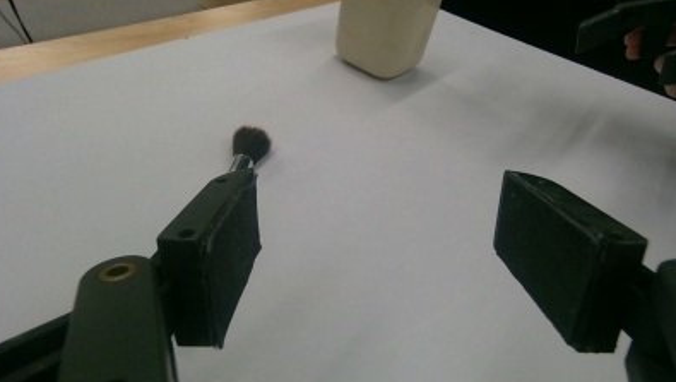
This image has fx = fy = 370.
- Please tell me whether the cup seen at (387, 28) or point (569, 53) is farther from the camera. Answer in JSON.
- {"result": "point (569, 53)"}
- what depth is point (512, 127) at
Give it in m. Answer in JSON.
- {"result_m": 0.364}
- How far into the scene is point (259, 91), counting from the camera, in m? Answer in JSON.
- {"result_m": 0.338}
